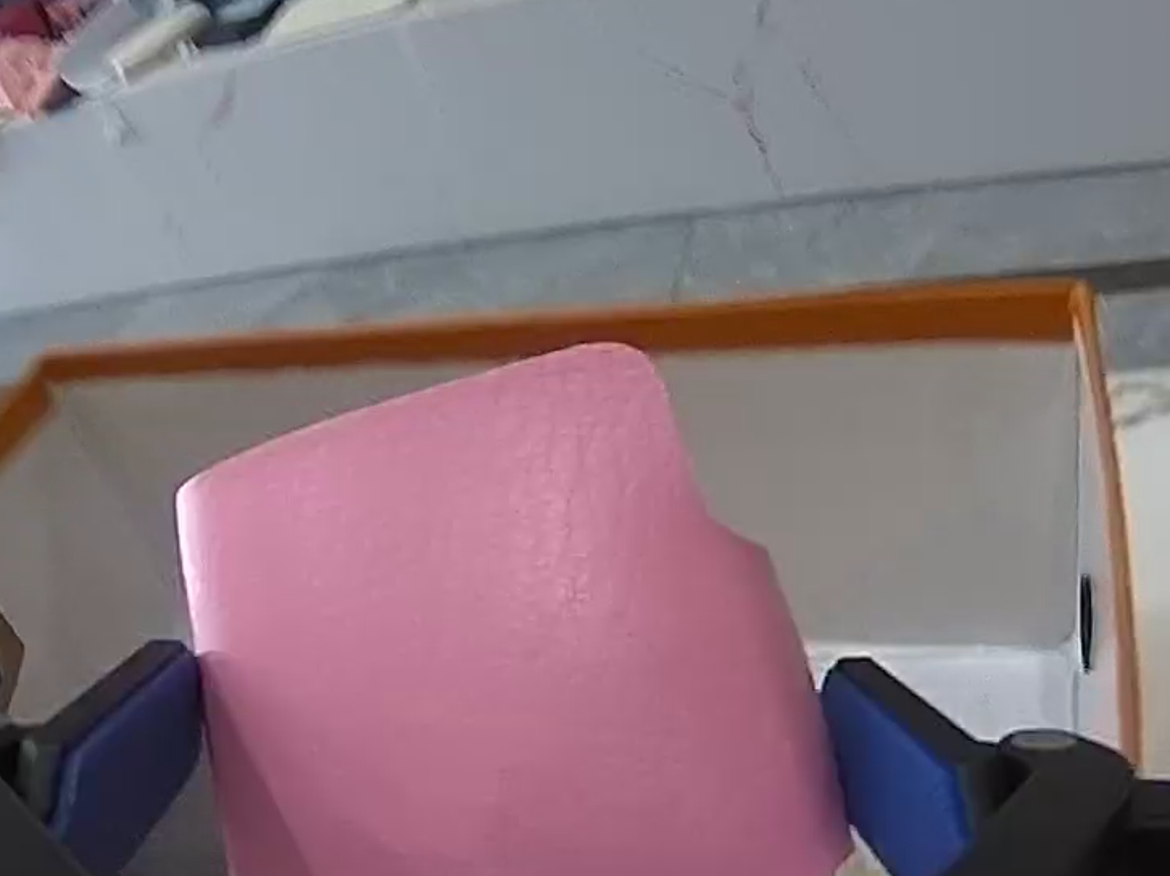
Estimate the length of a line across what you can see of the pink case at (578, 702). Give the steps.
Actual size ≈ 6.4 cm
Opposite edges: (213, 766), (805, 663)
Size in pixels = √((805 - 213)² + (766 - 663)²) = 601 px
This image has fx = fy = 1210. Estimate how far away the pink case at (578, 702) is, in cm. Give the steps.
Depth = focal length × actual size / size in pixels = 1210 × 6.4 / 601 = 12.9 cm
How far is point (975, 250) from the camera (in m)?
1.189
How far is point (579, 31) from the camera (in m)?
1.307
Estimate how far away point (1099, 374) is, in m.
0.211
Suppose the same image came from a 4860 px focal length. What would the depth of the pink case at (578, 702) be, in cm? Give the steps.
Depth = focal length × actual size / size in pixels = 4860 × 6.4 / 601 = 51.8 cm
